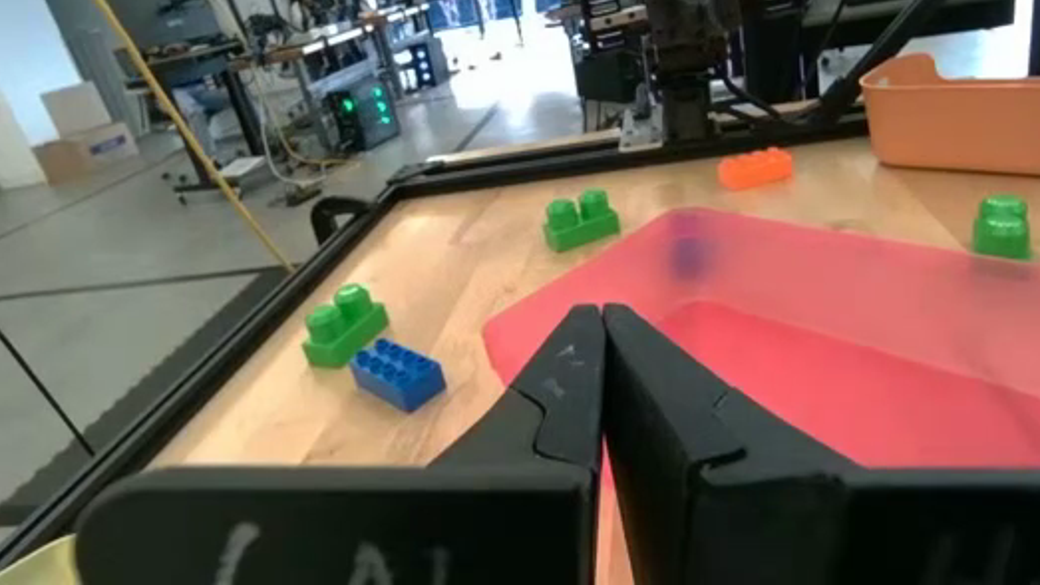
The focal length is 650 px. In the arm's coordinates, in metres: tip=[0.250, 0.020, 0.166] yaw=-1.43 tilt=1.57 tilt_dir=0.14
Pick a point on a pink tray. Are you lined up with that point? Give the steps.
Pink tray: at (856, 327)
Where the gripper would land if lowered straight down: below the picture
Error right in the picture ~ 0.141 m
Error up in the picture ~ 0.235 m
Picture right, in the arm's axes = (cos(yaw), sin(yaw)) = (cos(-1.43), sin(-1.43)) = (0.140, -0.990)
Picture up, in the arm's axes = (-sin(yaw), cos(yaw)) = (0.990, 0.140)
Move = error right * picture right + error up * picture up = 0.141 * (0.140, -0.990) + 0.235 * (0.990, 0.140) = (0.252, -0.107) m
Goal = tip + move = (0.250, 0.020) + (0.252, -0.107) = (0.502, -0.087) m
Length of the move = sqrt(0.252**2 + (-0.107)**2) = 0.274 m
Lined up (within 0.02 m)? 0.274 >= 0.02, so no
